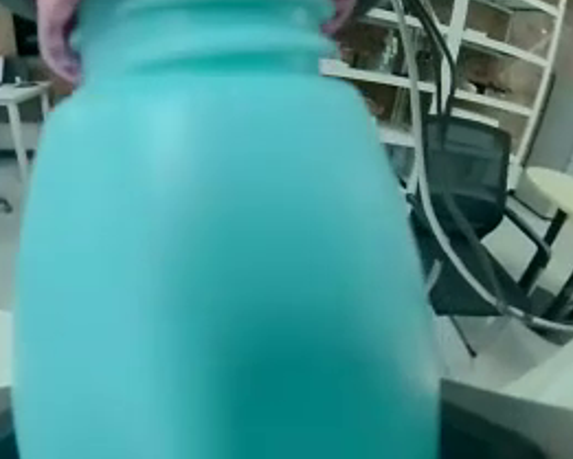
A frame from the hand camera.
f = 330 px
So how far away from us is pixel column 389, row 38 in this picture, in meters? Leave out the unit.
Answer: 2.311
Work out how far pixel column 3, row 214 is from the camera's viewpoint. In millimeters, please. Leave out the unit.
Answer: 1803
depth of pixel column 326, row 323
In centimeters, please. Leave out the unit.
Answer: 4.9
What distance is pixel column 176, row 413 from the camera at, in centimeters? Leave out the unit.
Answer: 4.2
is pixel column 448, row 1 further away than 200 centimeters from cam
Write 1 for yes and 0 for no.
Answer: 1
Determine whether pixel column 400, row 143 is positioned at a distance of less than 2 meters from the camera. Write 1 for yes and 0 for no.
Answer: 0
